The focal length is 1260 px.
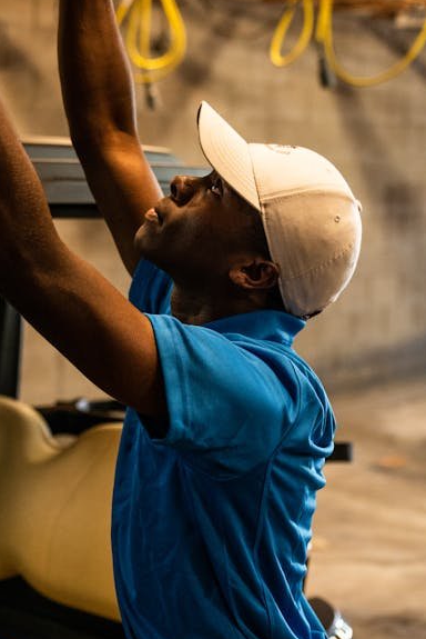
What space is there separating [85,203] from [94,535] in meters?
0.80

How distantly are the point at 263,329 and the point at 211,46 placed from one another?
8055 mm

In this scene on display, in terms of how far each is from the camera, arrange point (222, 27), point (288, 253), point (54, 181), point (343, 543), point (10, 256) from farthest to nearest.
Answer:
point (222, 27) → point (343, 543) → point (54, 181) → point (288, 253) → point (10, 256)

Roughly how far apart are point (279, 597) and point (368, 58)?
978 centimetres

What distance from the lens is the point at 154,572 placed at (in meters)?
1.74

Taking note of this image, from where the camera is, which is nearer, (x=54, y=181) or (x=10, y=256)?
(x=10, y=256)

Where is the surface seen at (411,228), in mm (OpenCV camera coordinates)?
(1818, -836, 11567)

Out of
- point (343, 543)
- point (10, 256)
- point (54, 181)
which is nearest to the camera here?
point (10, 256)

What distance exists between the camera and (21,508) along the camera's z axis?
3238 mm

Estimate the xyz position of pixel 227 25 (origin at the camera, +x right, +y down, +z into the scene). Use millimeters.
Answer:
(118, -2289, 9697)

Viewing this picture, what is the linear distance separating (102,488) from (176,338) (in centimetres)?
166

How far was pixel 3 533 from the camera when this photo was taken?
129 inches

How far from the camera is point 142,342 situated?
1456 mm

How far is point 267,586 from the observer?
177 centimetres

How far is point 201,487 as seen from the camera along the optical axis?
1.69 m

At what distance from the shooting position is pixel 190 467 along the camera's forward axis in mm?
1660

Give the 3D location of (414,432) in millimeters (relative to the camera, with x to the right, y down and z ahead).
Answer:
(1437, 805, 9089)

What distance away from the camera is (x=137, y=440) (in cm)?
183

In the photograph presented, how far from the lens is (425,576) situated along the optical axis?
19.2 feet

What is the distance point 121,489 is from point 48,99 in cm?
667

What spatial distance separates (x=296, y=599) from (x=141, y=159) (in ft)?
2.51

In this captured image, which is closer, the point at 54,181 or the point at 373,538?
the point at 54,181

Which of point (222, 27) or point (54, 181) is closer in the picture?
point (54, 181)
